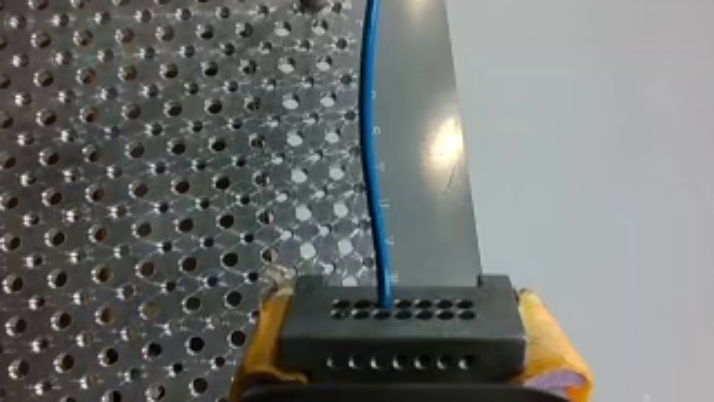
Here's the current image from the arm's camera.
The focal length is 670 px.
Depth reading at the perforated metal table at (85, 163)?
A: 66 centimeters B: 34 centimeters
Answer:
B
Would you say pixel (683, 272) sits under 90 centimeters away from the camera?
A: Yes B: No
Answer:
A
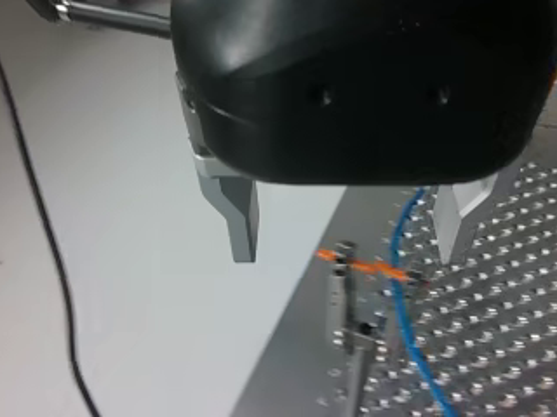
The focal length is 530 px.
Depth reading at pixel (178, 292)?
A: 23 centimeters B: 39 centimeters
Answer:
B
Would you say pixel (437, 365) sits under 20 centimeters away from the camera?
A: No B: Yes
Answer:
A
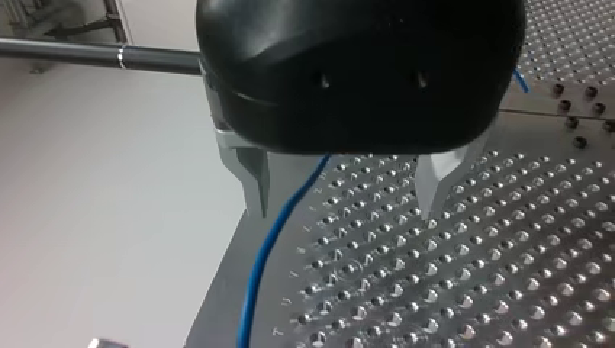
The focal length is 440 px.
Depth reading at pixel (93, 192)?
A: 132 centimeters B: 227 centimeters
Answer:
A
Would you say the perforated metal counter at (470, 276) sits under 20 centimeters away from the camera?
A: No B: Yes
Answer:
A
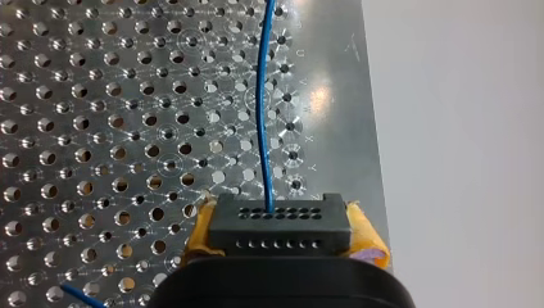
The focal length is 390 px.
Depth reading at pixel (128, 128)?
A: 106 centimeters B: 65 centimeters C: 24 centimeters D: 40 centimeters
Answer:
C
Would you say pixel (143, 84) sits under 10 centimeters away from the camera?
A: No B: Yes
Answer:
A
